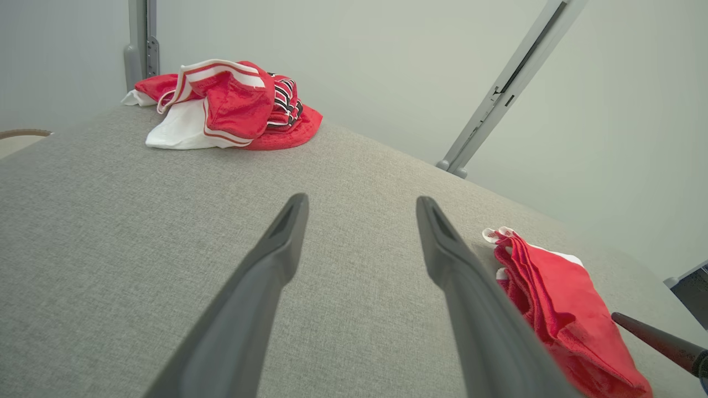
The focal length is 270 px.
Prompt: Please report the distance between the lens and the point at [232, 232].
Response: 24.2 centimeters.

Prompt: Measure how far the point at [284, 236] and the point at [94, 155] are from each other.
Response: 29.7 centimeters.

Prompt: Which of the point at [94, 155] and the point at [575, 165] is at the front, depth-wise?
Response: The point at [94, 155].

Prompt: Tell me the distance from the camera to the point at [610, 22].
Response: 62.5 centimeters.

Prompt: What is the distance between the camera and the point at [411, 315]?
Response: 24.4 centimeters.

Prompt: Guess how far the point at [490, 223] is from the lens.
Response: 40.7 centimeters.

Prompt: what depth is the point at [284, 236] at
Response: 8.2 centimeters.

